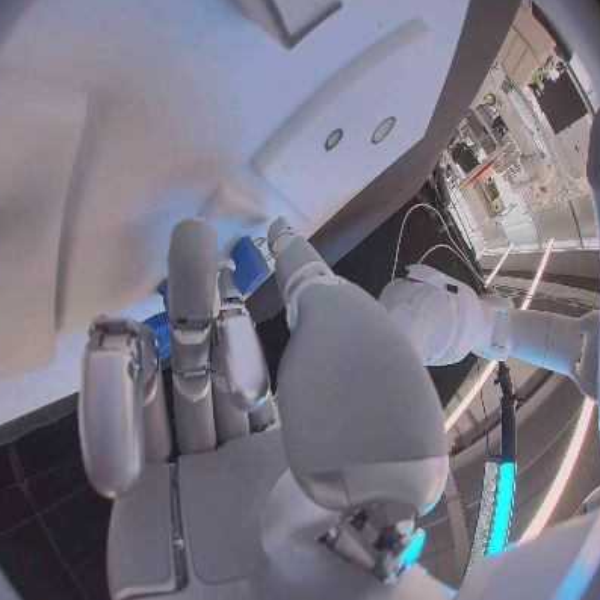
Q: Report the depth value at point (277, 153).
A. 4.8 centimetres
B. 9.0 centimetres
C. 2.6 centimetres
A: B
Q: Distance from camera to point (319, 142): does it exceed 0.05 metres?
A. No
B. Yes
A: B
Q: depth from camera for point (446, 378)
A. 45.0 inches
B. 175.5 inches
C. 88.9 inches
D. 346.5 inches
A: A
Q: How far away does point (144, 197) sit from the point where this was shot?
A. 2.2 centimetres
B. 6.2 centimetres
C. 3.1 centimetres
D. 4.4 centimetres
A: B
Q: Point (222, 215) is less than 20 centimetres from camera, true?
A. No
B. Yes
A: B
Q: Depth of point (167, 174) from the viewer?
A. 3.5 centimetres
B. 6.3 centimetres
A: B
